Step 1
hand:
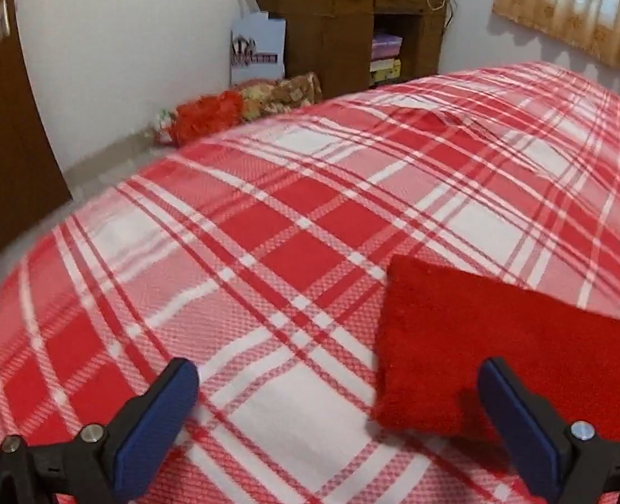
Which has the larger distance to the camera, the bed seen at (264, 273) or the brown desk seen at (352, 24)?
brown desk
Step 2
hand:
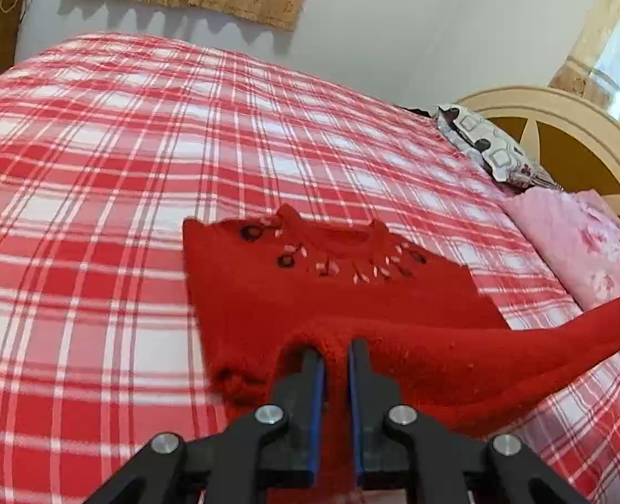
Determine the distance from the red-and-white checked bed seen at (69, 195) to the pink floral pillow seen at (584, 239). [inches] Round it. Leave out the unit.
43
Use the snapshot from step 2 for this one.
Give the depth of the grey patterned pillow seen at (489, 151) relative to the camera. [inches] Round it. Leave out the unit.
44
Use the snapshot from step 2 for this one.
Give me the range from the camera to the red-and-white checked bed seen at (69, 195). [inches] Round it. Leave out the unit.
12
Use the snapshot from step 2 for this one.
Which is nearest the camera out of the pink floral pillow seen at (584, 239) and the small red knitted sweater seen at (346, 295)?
small red knitted sweater
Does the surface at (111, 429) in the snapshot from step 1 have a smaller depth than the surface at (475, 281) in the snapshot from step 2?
Yes
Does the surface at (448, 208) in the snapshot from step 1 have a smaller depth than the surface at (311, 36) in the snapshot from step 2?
Yes
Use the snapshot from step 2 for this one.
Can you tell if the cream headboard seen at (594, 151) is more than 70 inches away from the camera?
No
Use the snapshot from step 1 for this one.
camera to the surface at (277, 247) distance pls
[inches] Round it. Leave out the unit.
7
